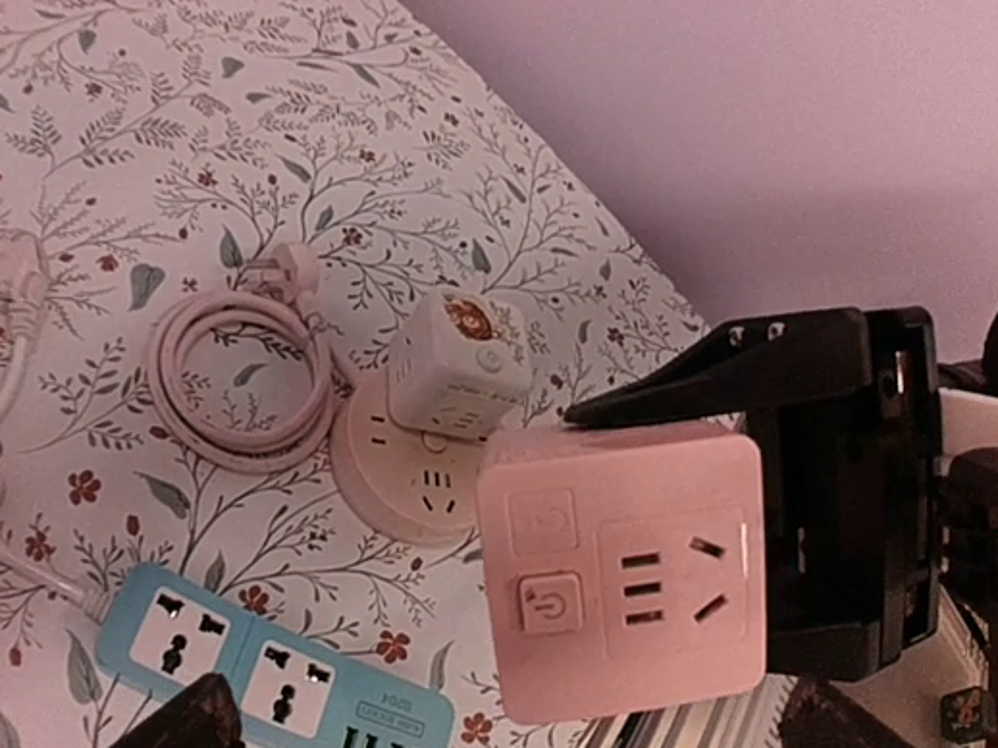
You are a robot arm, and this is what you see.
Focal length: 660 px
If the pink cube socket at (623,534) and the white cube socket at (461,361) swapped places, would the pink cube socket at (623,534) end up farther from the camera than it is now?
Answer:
yes
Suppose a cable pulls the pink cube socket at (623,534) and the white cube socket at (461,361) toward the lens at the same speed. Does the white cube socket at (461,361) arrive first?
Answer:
no
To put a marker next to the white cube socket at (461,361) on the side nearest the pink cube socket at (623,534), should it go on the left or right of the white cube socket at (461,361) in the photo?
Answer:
right
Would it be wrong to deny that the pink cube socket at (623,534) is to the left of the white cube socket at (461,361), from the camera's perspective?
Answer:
no
